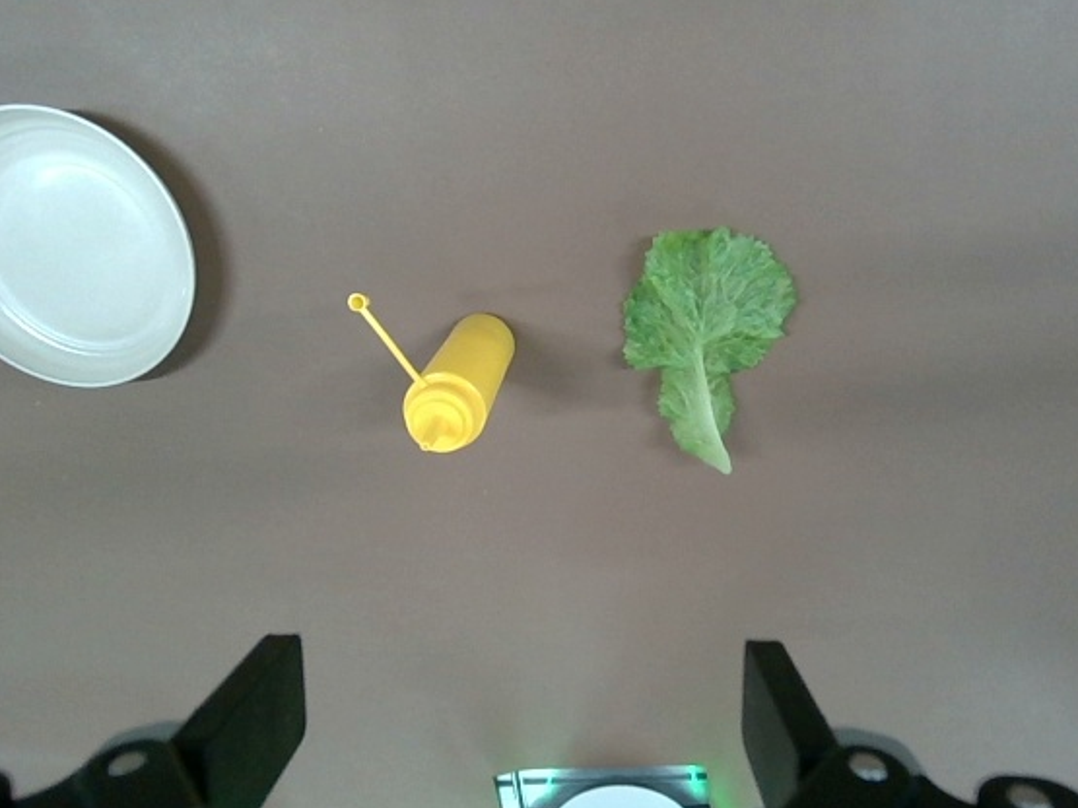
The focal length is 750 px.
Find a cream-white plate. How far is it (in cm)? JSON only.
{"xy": [72, 243], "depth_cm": 54.2}
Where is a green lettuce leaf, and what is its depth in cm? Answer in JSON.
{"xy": [706, 311], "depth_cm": 51.9}
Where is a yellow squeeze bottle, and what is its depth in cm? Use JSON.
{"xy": [447, 404], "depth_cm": 41.1}
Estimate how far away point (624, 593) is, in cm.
62.5
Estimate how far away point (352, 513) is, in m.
0.612
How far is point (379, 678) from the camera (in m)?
0.668
